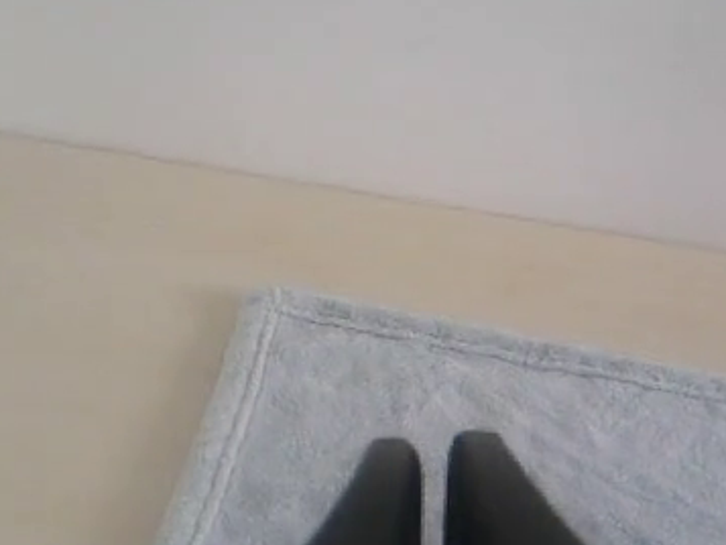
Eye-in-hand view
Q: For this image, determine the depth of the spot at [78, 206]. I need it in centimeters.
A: 64.3 cm
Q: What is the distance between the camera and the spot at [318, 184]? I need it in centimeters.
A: 69.8 cm
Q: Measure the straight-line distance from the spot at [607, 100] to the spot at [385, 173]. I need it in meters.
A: 0.157 m
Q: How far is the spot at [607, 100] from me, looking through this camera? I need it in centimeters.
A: 63.5 cm
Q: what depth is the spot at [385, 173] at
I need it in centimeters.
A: 68.8 cm
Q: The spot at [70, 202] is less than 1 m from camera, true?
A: yes
